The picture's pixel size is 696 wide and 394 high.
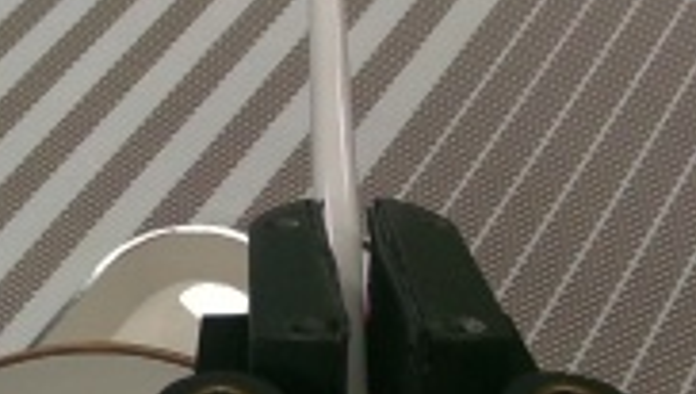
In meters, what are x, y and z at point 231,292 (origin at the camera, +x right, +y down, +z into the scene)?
(-0.032, 0.026, 0.225)

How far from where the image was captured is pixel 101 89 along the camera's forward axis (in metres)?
0.261

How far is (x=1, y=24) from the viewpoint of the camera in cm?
27.4

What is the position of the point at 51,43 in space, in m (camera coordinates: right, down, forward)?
(-0.099, -0.051, 0.270)

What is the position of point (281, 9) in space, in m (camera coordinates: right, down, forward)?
(-0.023, -0.062, 0.276)

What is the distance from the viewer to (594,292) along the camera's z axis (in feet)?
0.750

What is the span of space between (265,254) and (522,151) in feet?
0.556

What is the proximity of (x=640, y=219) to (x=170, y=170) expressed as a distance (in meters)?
0.136

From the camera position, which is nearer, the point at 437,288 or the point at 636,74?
the point at 437,288

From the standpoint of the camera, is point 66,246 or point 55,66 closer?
point 66,246

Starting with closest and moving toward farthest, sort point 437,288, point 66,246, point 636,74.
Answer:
point 437,288
point 66,246
point 636,74

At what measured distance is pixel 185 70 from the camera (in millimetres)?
264

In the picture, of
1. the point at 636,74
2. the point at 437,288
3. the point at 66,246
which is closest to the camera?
the point at 437,288

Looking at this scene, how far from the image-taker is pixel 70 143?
9.89 inches

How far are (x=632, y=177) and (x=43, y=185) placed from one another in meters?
0.173

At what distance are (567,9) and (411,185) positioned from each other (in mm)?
83

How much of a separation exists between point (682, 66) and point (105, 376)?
199mm

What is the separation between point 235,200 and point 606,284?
0.346 ft

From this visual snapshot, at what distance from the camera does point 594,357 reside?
220mm

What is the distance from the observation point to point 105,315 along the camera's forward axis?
0.214 m

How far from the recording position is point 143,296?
0.222 meters

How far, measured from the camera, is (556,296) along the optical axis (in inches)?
8.98

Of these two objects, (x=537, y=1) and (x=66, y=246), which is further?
(x=537, y=1)
